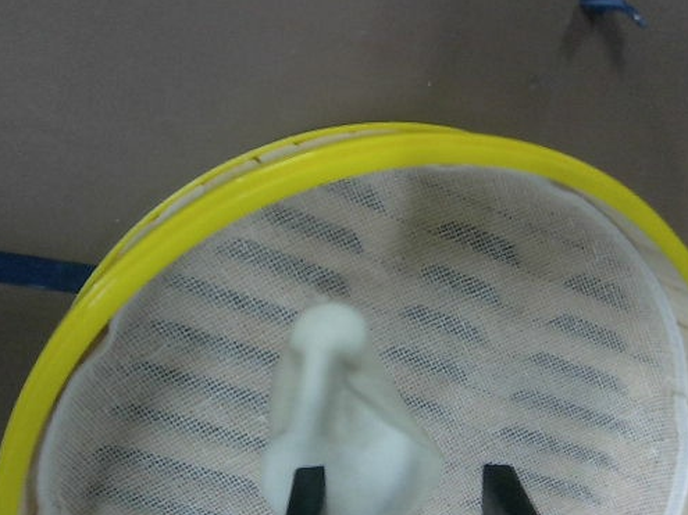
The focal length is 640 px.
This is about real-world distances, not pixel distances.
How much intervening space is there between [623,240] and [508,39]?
3.04 inches

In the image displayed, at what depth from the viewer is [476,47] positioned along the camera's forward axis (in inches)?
8.50

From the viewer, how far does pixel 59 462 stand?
0.175 m

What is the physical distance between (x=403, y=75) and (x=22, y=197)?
12.5 centimetres

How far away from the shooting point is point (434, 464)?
0.599ft

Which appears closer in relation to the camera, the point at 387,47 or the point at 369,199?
the point at 369,199

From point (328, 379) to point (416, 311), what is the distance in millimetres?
38

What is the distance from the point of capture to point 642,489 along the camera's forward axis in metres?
0.227

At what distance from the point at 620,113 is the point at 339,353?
137mm

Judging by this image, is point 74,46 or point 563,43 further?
point 563,43

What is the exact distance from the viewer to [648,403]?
0.728ft

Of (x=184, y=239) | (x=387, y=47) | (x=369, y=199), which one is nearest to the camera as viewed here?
(x=184, y=239)

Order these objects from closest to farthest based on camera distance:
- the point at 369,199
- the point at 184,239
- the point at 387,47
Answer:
the point at 184,239 < the point at 369,199 < the point at 387,47

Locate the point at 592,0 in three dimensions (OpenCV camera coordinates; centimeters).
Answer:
(8.5, -8.8, 22.1)

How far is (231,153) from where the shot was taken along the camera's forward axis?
8.14 inches

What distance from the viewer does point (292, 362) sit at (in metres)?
0.186

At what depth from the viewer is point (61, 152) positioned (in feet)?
0.646

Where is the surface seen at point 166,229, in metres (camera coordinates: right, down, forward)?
(-0.042, -0.006, 0.152)

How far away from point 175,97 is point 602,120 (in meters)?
0.147

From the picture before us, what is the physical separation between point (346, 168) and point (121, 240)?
84mm

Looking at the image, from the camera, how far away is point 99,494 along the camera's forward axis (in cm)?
18.7

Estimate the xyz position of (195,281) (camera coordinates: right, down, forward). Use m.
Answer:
(-0.042, 0.007, 0.182)
